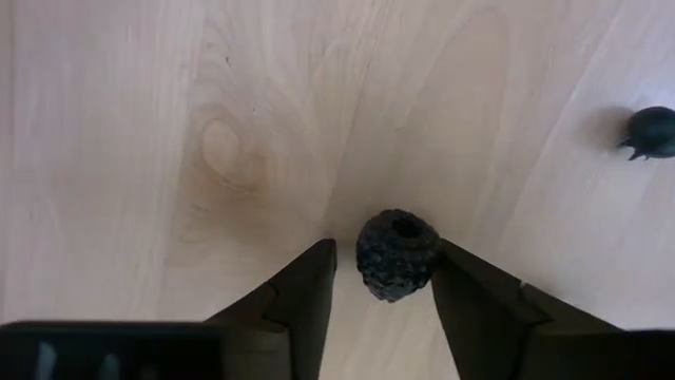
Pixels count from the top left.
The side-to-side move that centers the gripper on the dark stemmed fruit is 78 mm right.
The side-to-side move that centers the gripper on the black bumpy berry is 4 mm right.
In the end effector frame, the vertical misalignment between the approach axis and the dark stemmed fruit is 39 mm up.
